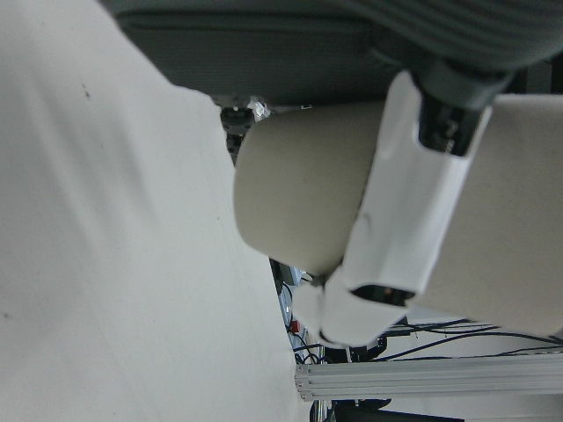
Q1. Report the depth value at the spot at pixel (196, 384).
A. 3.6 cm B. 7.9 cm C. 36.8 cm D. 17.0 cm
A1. C.

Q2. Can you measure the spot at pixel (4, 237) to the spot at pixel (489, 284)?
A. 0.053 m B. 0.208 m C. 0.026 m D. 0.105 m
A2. B.

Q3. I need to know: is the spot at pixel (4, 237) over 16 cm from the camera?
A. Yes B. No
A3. A.

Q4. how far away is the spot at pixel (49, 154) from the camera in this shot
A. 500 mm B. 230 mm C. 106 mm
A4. B.

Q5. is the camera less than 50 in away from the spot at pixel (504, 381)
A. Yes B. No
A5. A.

